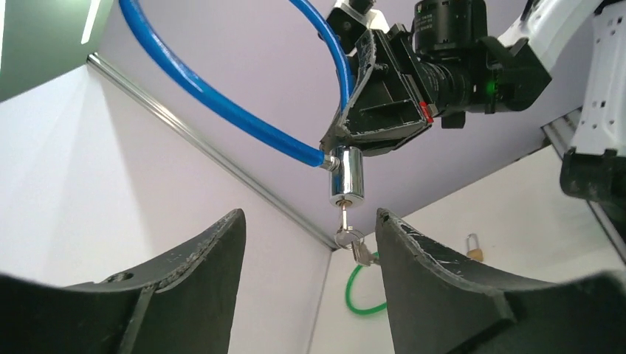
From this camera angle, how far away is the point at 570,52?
62.4 centimetres

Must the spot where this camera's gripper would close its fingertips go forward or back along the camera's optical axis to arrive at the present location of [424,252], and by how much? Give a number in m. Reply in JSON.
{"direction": "back", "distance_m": 0.058}

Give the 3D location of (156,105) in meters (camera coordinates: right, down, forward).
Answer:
(-0.458, -0.210, 0.917)

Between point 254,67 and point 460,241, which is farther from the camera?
point 254,67

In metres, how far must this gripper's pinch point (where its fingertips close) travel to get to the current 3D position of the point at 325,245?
1.011

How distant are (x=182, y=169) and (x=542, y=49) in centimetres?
84.8

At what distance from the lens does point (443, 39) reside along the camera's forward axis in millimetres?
310

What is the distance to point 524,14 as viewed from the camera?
356 mm

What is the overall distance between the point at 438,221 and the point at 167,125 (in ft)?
2.638

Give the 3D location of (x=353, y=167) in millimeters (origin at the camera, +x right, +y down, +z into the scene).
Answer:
(27, -8, 218)

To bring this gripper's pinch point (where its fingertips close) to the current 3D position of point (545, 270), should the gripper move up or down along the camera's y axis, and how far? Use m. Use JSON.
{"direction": "down", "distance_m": 0.137}

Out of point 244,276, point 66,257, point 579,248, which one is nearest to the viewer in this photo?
point 579,248

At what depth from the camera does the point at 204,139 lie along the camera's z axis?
976 millimetres

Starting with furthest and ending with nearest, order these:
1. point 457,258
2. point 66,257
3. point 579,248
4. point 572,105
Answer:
point 572,105 > point 66,257 > point 579,248 > point 457,258

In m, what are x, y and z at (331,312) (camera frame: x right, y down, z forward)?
(0.048, 0.375, 0.885)

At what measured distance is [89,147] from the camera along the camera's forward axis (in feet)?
2.494

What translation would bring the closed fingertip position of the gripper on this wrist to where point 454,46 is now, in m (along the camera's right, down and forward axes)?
(0.138, -0.147, 0.159)

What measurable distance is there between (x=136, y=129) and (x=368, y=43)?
2.627 feet

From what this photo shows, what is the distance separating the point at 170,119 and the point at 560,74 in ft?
3.206

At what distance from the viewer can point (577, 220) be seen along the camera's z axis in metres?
0.539

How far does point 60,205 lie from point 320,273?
0.730 m

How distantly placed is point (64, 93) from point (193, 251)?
936 mm

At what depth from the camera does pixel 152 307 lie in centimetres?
6.0

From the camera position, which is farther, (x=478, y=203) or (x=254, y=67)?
(x=254, y=67)

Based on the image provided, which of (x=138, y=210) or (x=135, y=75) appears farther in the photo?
(x=135, y=75)

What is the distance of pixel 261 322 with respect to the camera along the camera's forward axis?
832mm

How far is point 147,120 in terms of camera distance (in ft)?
2.966
